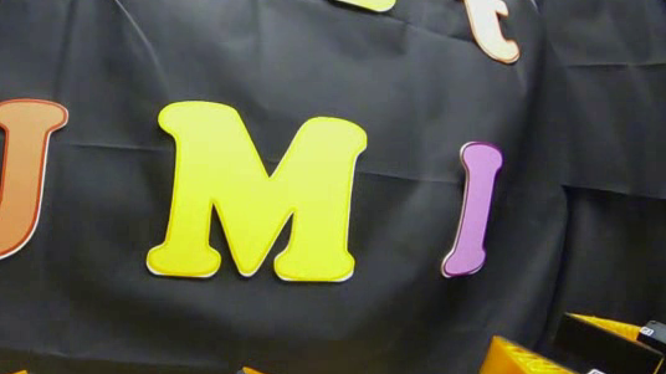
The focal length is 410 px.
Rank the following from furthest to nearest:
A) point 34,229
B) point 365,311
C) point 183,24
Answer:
point 365,311 → point 183,24 → point 34,229

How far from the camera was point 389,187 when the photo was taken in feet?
2.353

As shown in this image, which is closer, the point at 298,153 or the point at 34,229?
the point at 34,229

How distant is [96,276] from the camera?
1.550 ft

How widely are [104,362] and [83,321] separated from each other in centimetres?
8.5

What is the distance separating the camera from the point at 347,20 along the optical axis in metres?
0.693

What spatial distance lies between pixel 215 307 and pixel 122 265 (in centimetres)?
16.2

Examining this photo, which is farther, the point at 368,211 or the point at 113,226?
the point at 368,211

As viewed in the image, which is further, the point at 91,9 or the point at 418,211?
the point at 418,211

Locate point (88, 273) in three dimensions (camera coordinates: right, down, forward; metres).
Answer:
(-0.336, 0.141, 0.468)

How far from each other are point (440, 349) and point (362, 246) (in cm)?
37.9

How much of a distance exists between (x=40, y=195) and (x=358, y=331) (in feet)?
1.951

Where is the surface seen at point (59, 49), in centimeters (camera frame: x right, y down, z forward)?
(-37.6, -25.1, 45.5)

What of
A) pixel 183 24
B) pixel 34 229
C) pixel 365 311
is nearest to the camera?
pixel 34 229

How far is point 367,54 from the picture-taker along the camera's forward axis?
27.87 inches

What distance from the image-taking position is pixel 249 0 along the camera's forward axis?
591mm

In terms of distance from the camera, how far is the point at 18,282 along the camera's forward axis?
0.413 metres

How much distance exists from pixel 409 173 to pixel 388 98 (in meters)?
0.153

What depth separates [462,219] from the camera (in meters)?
0.793

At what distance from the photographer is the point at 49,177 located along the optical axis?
451 mm

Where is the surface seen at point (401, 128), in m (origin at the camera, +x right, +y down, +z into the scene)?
(0.135, -0.119, 0.731)

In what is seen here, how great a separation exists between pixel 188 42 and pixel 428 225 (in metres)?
0.546

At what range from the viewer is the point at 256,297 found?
597 mm
